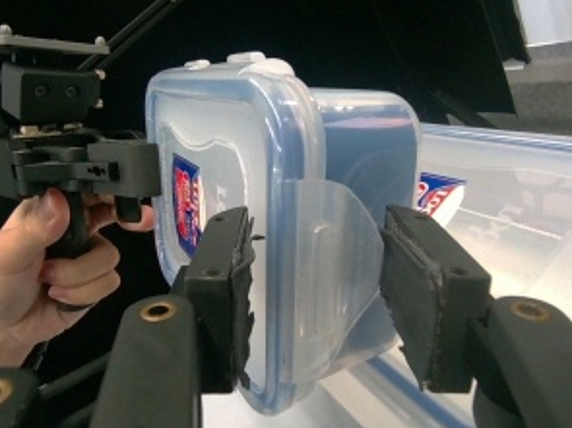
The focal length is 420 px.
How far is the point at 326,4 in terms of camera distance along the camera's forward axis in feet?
3.984

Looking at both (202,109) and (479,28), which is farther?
(479,28)

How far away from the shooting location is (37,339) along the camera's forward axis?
0.274 metres

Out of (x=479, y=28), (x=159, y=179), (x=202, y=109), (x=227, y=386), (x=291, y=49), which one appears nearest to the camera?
(x=227, y=386)

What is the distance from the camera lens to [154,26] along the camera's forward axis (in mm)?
1045

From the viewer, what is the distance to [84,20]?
101.0cm

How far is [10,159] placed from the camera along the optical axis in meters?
0.206

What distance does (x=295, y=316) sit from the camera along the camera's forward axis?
0.321ft

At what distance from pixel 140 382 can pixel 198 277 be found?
21 mm

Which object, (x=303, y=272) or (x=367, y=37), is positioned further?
(x=367, y=37)

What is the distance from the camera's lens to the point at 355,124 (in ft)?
0.323

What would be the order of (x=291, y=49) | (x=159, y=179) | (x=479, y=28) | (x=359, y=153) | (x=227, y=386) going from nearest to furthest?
(x=227, y=386) → (x=359, y=153) → (x=159, y=179) → (x=479, y=28) → (x=291, y=49)

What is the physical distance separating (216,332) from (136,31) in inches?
43.76

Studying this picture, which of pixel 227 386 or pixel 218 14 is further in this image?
pixel 218 14

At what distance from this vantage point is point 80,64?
27.3cm

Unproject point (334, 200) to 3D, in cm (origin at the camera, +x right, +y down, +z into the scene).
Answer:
(1.1, -0.3, 9.3)

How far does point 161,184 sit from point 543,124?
1.560 meters

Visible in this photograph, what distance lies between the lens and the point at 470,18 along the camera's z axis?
990mm

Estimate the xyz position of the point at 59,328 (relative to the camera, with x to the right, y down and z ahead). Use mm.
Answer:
(-151, 77, 278)

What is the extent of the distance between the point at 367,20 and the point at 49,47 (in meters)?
1.181

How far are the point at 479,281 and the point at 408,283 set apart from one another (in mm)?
17

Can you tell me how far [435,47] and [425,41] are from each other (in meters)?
0.033

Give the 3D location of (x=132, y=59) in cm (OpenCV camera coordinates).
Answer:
(-38.2, -38.7, 104.5)
